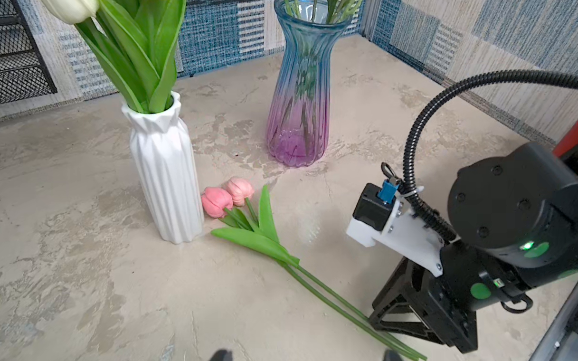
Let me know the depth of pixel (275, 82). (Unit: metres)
Pixel (275, 82) sits about 0.71 m away.
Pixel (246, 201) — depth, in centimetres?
Somewhere near 45 cm.
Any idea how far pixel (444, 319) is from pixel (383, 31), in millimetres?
It's about 884 mm.
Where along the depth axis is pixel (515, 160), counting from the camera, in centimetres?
Roughly 18 cm.
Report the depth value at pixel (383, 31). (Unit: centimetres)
It's about 94 cm away.
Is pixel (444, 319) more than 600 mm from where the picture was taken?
nope
